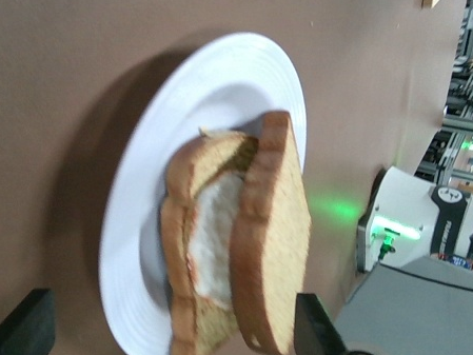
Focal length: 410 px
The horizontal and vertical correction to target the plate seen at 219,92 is 2 cm to the right and 10 cm up.
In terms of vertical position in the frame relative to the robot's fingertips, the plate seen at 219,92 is further up.
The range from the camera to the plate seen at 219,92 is 25 cm.
